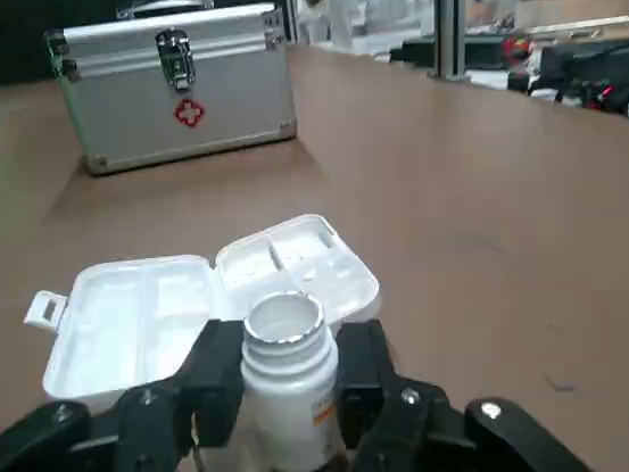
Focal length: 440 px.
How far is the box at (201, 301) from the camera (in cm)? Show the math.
Physical size: about 15.3 cm
Endpoints: (51, 354), (351, 250)
Size in pixels = sqrt((351 - 51)^2 + (354 - 250)^2) = 318 px
Distance from the camera = focal length * physical size / size in pixels = 440 * 15.3 / 318 = 21.2 cm
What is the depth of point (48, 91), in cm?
131.7
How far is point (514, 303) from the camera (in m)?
0.23
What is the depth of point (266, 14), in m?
0.48
